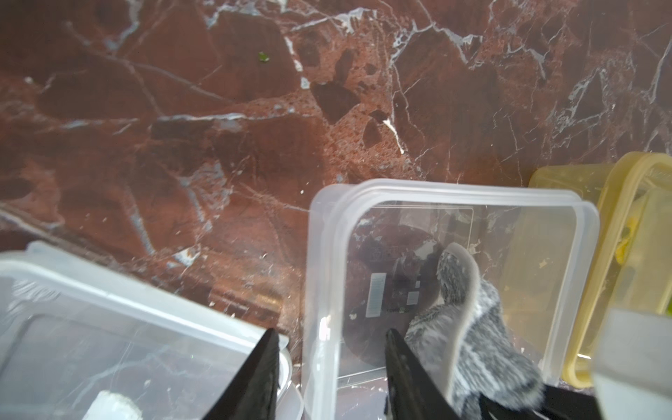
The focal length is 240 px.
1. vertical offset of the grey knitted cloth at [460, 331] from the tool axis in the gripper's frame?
down 0.028 m
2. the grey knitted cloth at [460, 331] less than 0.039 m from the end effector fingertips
no
